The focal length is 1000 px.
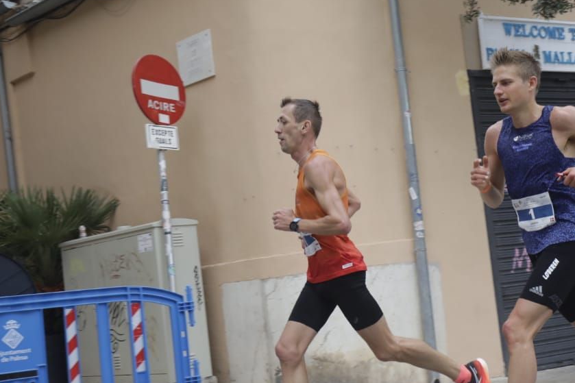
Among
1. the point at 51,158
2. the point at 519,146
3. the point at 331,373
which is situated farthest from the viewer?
the point at 51,158

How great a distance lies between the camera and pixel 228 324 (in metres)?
9.80

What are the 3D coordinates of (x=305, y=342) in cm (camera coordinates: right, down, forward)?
(10, 84, 552)

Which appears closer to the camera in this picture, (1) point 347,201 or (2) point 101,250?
(1) point 347,201

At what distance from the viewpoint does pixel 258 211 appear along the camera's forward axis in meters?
9.56

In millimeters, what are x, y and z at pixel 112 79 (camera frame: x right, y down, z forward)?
(-1965, -1254, 11554)

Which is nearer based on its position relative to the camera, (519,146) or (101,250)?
(519,146)

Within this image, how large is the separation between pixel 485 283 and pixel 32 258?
485cm

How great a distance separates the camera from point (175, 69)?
33.7 ft

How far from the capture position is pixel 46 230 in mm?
11000

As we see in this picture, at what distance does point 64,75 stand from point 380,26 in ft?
14.1

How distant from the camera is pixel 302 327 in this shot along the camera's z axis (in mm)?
5559

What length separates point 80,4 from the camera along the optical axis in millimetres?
11842

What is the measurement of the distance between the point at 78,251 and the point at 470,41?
464 cm

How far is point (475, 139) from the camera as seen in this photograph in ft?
33.6

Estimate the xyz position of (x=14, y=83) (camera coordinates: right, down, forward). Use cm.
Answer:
(-347, -137, 1323)

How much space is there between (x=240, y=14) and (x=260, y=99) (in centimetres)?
86

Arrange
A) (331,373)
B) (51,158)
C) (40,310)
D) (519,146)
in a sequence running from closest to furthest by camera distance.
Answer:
1. (519,146)
2. (40,310)
3. (331,373)
4. (51,158)

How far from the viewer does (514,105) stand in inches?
198

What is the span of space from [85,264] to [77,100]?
2.48 meters

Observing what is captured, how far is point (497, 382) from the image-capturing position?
378 inches

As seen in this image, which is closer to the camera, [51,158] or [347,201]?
[347,201]

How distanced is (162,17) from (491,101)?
3.57 m
